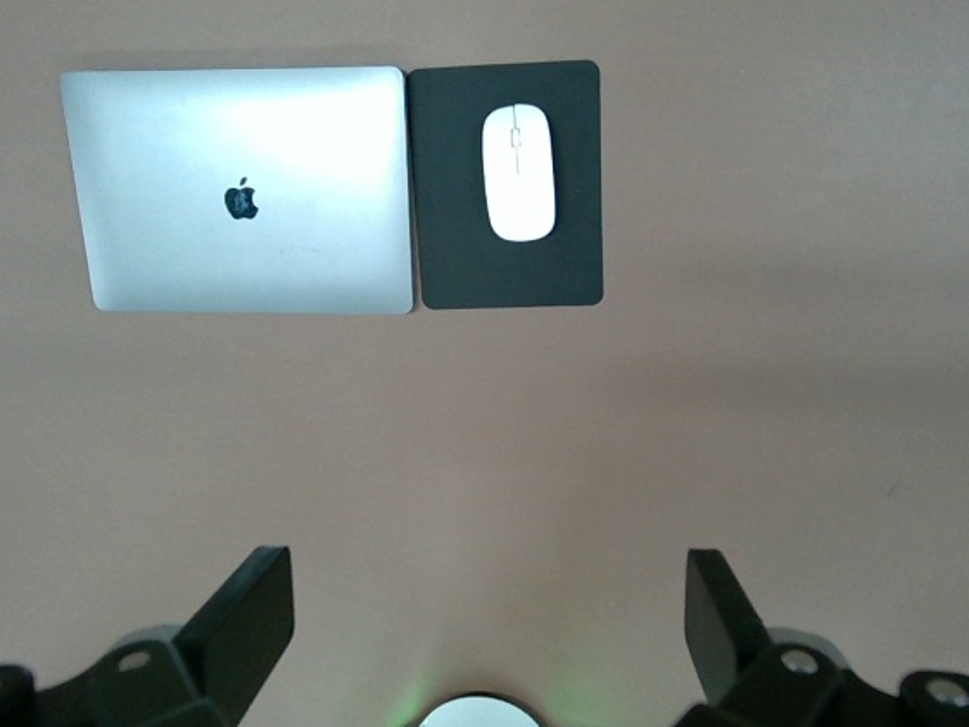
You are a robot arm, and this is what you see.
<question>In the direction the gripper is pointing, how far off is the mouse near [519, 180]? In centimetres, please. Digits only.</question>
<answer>42.1</answer>
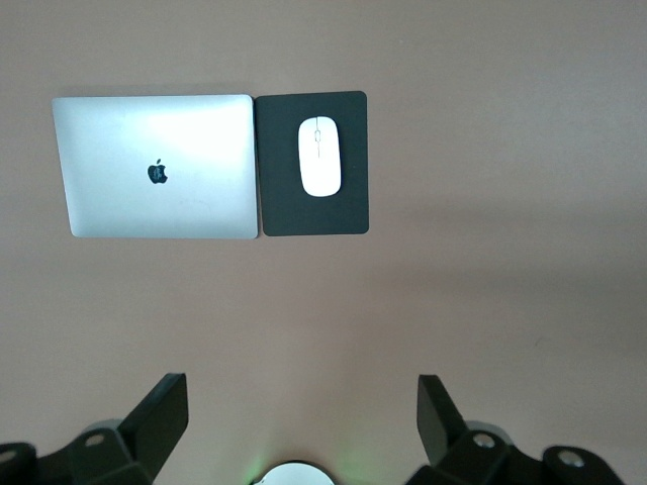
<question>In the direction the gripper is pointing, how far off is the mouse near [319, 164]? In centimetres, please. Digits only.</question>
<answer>42.3</answer>
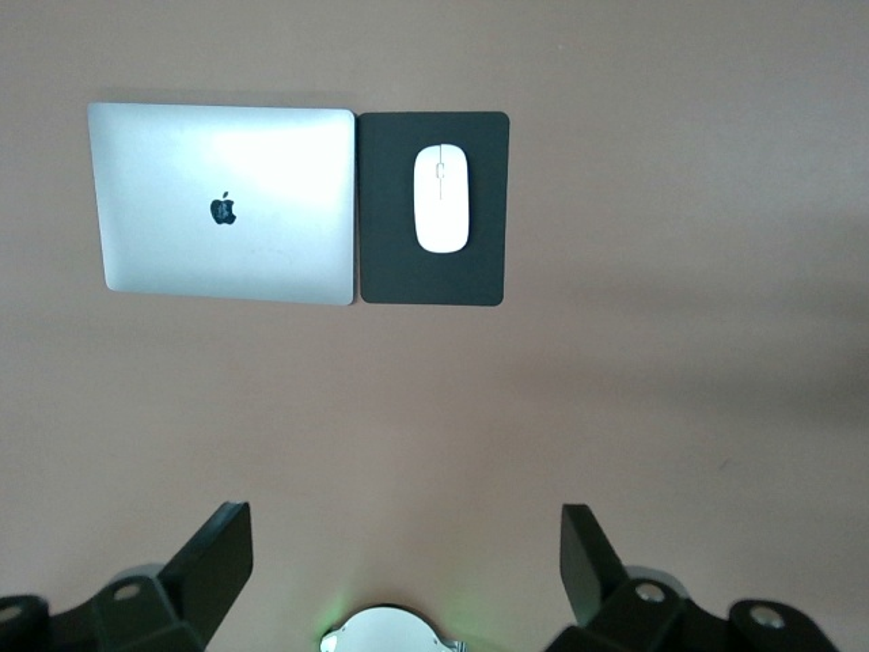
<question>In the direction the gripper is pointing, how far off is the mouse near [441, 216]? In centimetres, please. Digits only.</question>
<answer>42.2</answer>
